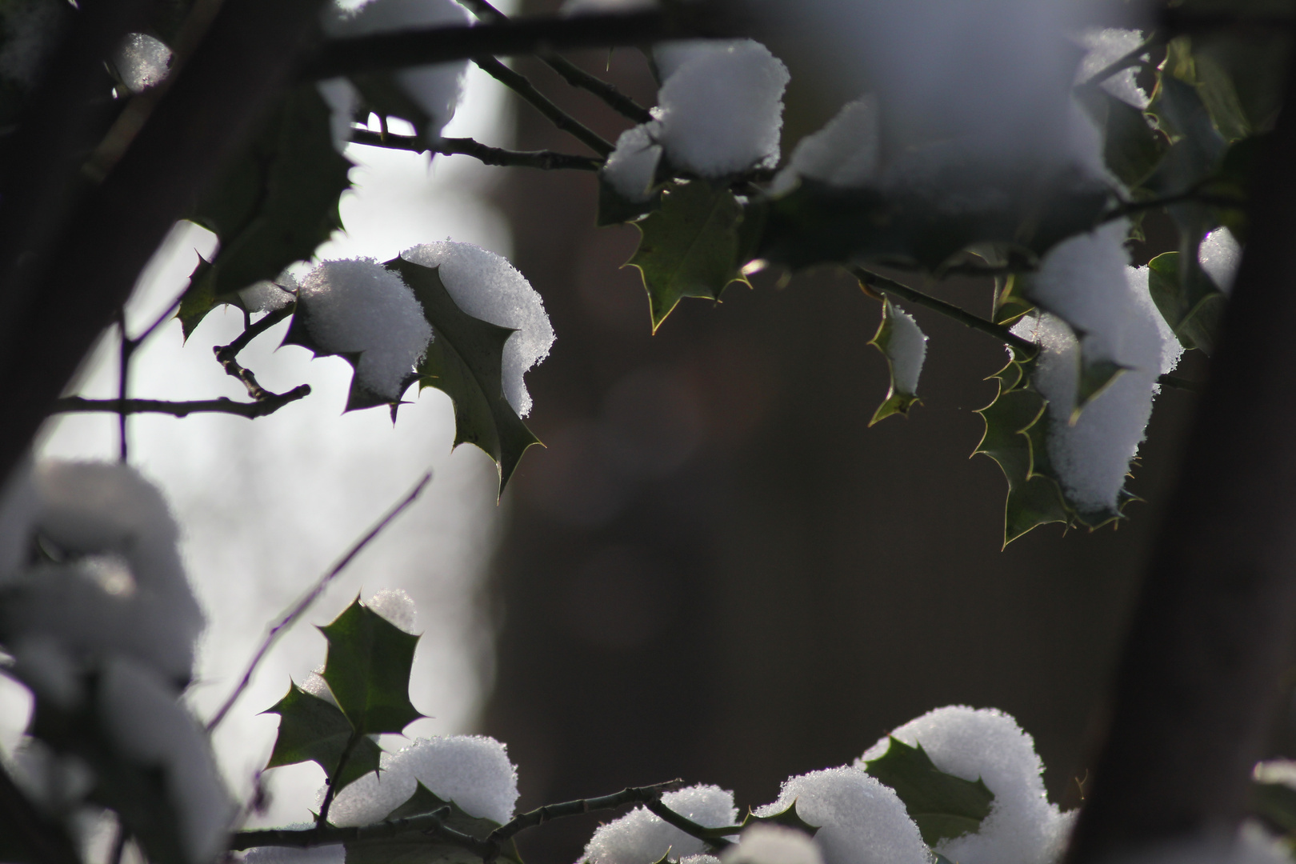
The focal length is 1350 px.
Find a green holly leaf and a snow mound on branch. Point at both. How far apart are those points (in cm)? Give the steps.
Green holly leaf: pixel (270, 204), depth ≈ 22.7 cm
Snow mound on branch: pixel (439, 774), depth ≈ 33.5 cm
Gap across the image ≈ 12.4 cm
Depth gap = 33.5 - 22.7 = 10.8 cm
Distance = √(gap across the image² + depth gap²) = √(12.4² + 10.8²) = 16.4 cm
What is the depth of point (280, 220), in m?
0.228
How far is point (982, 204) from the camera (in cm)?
21.0
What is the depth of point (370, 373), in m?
0.295
